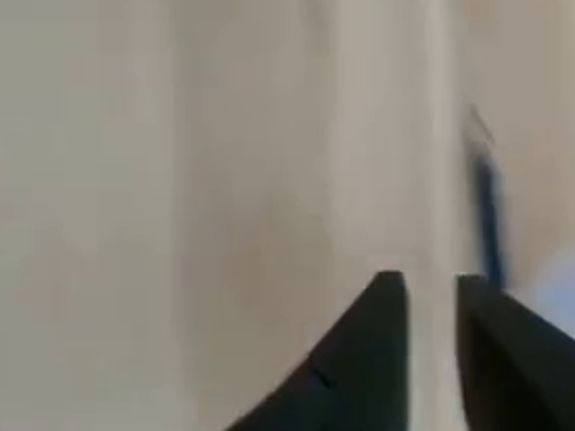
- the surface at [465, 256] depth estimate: 219 mm.
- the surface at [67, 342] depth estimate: 214 mm.
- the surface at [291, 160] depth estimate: 217 mm.
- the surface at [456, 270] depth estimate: 219 mm.
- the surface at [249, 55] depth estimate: 217 mm.
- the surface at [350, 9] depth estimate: 218 mm.
